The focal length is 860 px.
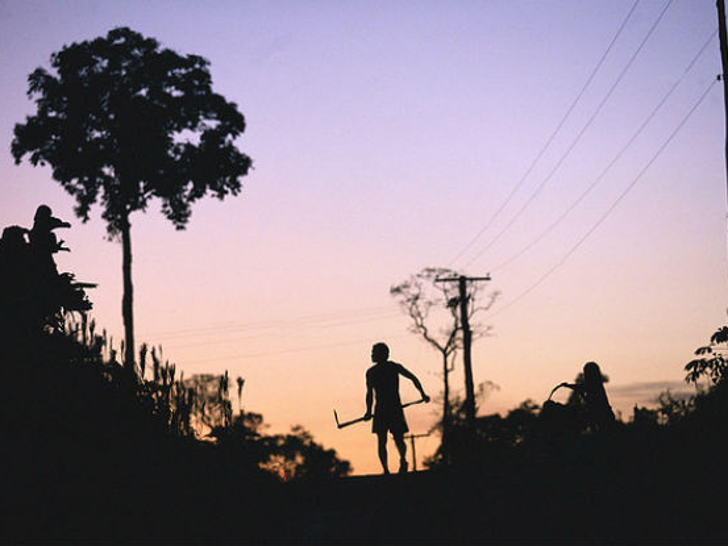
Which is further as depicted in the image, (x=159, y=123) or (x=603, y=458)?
(x=159, y=123)

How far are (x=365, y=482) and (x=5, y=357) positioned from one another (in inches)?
280

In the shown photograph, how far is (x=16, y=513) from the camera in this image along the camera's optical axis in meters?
7.04

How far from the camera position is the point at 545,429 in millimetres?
14992

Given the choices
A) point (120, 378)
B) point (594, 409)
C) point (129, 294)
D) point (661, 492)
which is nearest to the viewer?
point (661, 492)

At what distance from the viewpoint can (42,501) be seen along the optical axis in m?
7.35

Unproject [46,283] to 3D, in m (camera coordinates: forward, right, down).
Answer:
(10.09, -3.73, 0.12)

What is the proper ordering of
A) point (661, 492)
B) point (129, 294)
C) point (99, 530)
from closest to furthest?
point (99, 530) → point (661, 492) → point (129, 294)

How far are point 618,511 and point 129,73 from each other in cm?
3154

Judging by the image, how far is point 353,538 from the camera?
905 centimetres

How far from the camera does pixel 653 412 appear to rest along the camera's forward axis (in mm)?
17062

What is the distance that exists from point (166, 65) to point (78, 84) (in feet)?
12.1

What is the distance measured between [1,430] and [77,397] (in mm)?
1407

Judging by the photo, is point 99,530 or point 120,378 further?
point 120,378

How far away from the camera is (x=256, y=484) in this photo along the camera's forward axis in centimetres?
1158

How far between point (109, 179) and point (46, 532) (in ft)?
102

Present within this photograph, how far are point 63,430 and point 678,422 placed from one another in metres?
11.3

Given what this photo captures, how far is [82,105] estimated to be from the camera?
35.0 meters

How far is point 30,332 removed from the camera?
9.32m

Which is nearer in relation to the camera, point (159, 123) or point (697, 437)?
point (697, 437)

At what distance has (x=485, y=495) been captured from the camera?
416 inches

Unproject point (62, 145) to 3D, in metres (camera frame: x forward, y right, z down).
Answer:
(35.13, -12.33, -5.22)

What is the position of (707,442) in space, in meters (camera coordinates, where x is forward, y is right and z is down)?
(11.27, 4.51, 2.23)
